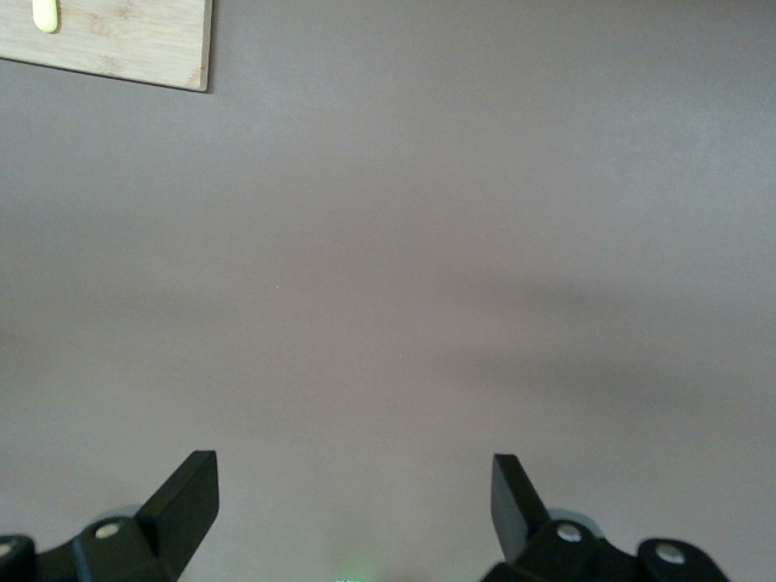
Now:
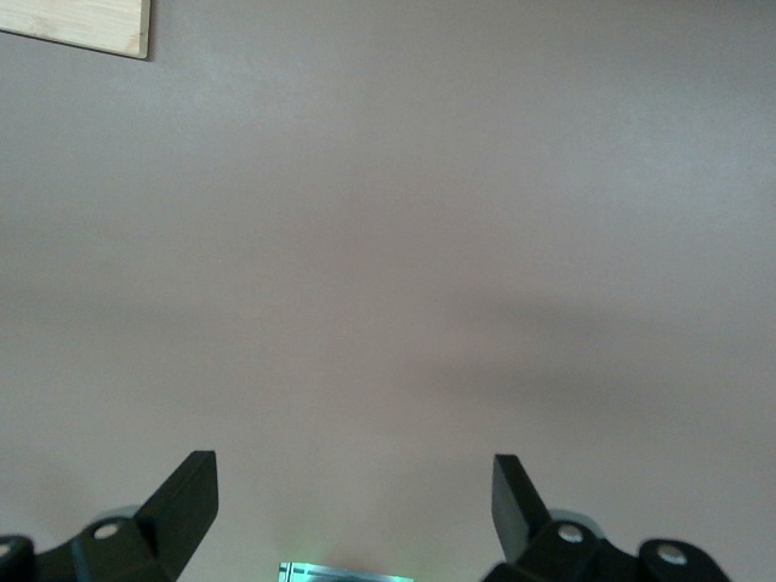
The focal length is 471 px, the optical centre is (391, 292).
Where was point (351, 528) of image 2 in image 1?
[403, 547]
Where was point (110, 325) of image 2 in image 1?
[171, 349]
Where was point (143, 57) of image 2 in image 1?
[203, 90]
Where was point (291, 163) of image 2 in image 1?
[347, 189]
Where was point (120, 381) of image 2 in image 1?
[180, 402]
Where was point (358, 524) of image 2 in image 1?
[411, 543]
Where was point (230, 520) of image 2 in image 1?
[285, 537]
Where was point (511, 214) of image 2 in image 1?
[569, 236]
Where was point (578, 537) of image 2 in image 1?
on the gripper
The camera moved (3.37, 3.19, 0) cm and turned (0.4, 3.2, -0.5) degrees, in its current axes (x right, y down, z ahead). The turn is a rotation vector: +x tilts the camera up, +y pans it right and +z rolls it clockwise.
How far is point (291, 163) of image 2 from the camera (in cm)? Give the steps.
In image 1: (347, 189)
Lens distortion: small
Without the rotation = (347, 189) rotated by (-0.4, -3.2, 0.5) degrees = (321, 191)
Disparity in x = 321 - 291 = 30 px
Pixels from centre = 321 - 391 = -70 px
Depth = (focal length * move right - pixels from centre * move ahead) / disparity = (471 * 3.37 - (-70) * 0) / 30 = (1587.27 - 0) / 30 = 1587.27 / 30 = 52.9 cm
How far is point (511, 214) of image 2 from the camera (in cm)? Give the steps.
In image 1: (569, 236)
Lens distortion: small
Without the rotation = (569, 236) rotated by (-0.4, -3.2, 0.5) degrees = (540, 242)
Disparity in x = 540 - 511 = 29 px
Pixels from centre = 540 - 391 = 149 px
Depth = (focal length * move right - pixels from centre * move ahead) / disparity = (471 * 3.37 - 149 * 0) / 29 = (1587.27 - 0) / 29 = 1587.27 / 29 = 54.7 cm
